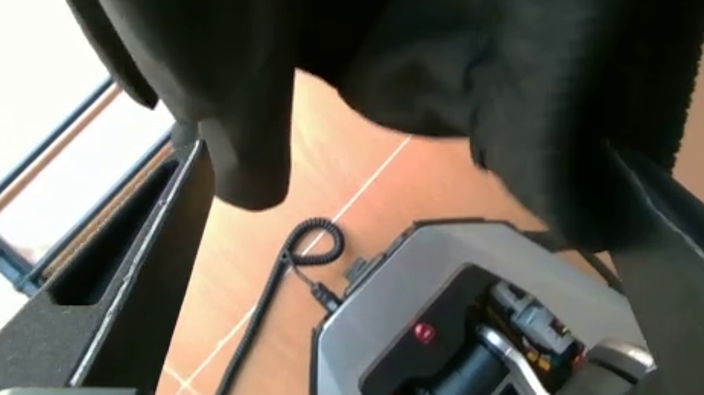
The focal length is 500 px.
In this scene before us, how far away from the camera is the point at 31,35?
110.5 centimetres

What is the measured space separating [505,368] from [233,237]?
1.925ft

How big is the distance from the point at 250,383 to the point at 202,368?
100 mm

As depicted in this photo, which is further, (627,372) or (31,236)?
(31,236)

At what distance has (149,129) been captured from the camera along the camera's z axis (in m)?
1.12

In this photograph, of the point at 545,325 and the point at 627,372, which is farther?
the point at 545,325

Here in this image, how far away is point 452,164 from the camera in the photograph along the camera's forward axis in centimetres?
109.3

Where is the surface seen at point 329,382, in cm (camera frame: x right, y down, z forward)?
(-3.4, 28.7, 78.4)

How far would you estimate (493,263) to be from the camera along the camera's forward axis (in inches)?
32.70

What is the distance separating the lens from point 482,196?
1090 mm

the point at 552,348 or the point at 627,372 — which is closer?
the point at 627,372

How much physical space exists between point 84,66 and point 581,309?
1.16 metres

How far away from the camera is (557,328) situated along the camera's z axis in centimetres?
95.5

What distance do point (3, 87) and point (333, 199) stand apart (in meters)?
0.77

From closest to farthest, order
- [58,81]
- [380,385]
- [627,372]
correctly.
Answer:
[627,372] → [380,385] → [58,81]

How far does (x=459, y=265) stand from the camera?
2.703 feet

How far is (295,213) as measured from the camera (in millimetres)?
1057

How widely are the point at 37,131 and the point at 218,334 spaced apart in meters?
0.60

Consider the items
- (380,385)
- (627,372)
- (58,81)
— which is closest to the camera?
(627,372)

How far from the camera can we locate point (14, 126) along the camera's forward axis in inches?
42.89

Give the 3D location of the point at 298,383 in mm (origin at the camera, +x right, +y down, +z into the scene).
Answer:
(-107, 379, 1027)

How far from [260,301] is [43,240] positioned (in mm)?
493

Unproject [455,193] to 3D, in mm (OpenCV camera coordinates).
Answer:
(229, -9, 1088)
